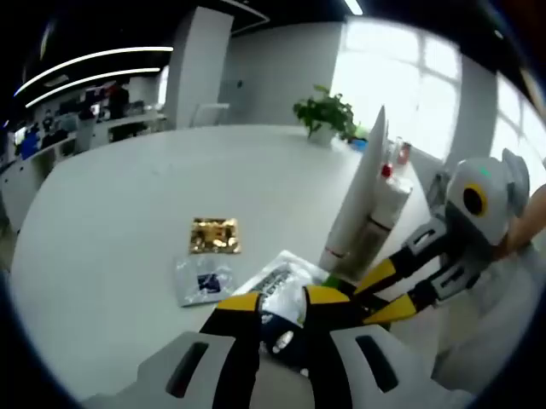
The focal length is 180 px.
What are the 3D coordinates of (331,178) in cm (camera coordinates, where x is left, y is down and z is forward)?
(-15.1, -7.0, 48.6)

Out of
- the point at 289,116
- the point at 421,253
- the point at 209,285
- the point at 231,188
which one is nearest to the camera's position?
the point at 421,253

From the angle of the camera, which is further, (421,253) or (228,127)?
(228,127)

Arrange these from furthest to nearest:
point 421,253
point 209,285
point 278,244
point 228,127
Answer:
1. point 228,127
2. point 278,244
3. point 209,285
4. point 421,253

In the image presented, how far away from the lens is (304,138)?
3.454 ft

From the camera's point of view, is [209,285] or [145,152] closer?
[209,285]

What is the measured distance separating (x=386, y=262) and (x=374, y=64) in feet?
8.668

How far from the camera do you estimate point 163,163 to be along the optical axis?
0.414 meters

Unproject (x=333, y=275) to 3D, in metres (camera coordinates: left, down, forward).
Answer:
(-0.067, 0.084, 0.193)

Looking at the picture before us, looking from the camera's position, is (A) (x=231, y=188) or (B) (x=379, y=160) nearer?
(B) (x=379, y=160)

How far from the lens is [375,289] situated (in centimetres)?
13.5

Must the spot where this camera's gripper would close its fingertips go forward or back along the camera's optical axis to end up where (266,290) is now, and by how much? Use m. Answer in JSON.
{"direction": "forward", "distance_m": 0.042}

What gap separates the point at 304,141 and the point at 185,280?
954mm

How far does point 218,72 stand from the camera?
2.265m

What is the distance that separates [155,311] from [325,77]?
278.4 cm

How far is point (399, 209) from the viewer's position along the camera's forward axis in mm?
146

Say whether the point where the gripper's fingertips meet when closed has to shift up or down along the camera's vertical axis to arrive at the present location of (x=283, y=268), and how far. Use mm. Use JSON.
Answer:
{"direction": "down", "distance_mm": 23}

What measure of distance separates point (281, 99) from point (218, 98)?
142.7cm

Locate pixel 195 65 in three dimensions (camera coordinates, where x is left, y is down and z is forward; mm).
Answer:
(1202, -2051, 1891)

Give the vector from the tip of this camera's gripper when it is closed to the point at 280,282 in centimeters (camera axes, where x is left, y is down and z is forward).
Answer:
(-0.6, 3.2, 5.4)

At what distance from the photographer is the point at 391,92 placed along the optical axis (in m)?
1.627

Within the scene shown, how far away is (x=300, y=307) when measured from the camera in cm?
15.3

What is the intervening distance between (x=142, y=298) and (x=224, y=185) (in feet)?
0.870

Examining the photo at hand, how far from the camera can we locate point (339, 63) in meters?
1.833

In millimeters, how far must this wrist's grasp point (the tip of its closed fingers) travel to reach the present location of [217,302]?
74

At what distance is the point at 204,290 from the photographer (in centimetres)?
15.4

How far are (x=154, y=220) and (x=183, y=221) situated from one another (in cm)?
4.8
